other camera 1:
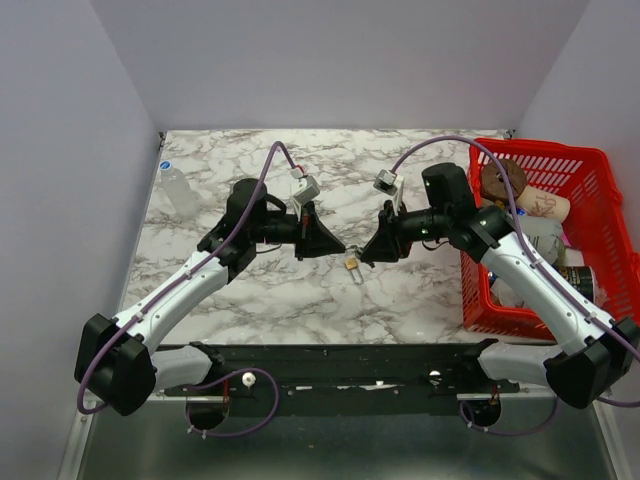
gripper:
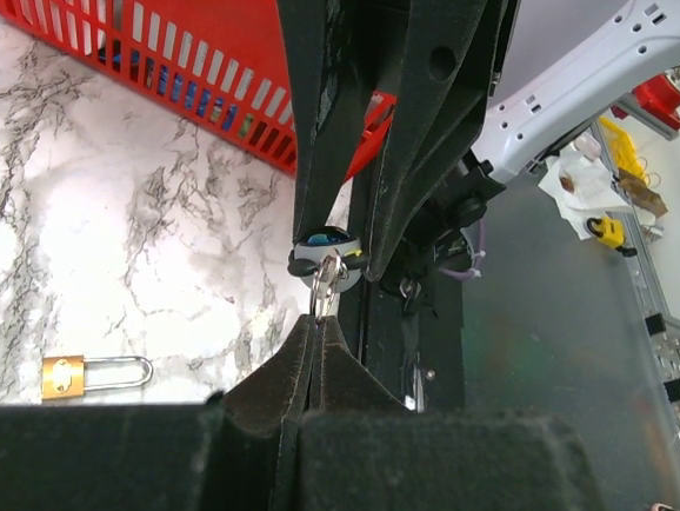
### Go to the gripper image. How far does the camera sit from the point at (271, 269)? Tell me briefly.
The point at (271, 269) is at a depth of 45.9cm.

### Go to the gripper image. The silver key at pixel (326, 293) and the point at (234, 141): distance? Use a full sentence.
A straight line from the silver key at pixel (326, 293) to the point at (234, 141) would be 39.6cm long.

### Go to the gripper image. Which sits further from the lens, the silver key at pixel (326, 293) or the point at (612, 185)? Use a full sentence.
Of the point at (612, 185) and the silver key at pixel (326, 293), the more distant from the viewpoint is the point at (612, 185).

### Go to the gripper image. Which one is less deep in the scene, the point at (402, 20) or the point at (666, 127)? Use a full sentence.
Out of the point at (402, 20) and the point at (666, 127), closest to the camera is the point at (402, 20).

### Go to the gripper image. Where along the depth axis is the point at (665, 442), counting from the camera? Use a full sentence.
The estimated depth of the point at (665, 442) from the camera is 61.3cm.

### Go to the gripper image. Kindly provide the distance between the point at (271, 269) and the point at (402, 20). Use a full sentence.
A string stretched from the point at (271, 269) to the point at (402, 20) would measure 32.6cm.

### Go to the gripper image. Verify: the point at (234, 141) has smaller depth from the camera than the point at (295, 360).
No.

